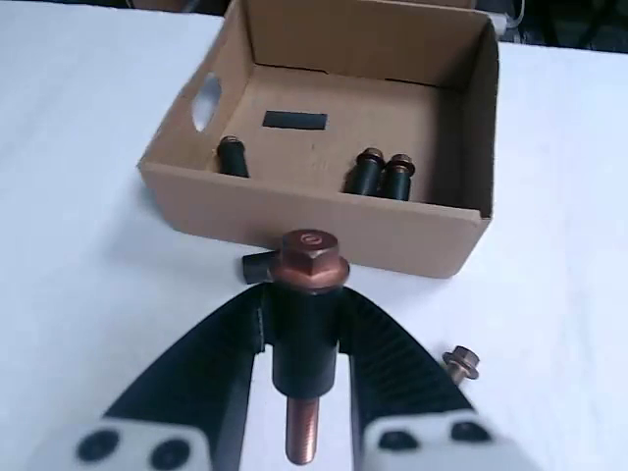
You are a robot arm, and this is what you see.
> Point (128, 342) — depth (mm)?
254 mm or so.
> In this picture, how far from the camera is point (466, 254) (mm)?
Maybe 244 mm.
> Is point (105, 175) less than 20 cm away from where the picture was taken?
no
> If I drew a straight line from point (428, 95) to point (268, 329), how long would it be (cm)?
Somewhere around 28.7 cm.
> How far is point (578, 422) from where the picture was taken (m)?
That's 0.222 m.
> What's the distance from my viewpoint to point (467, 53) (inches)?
13.1 in, roughly.
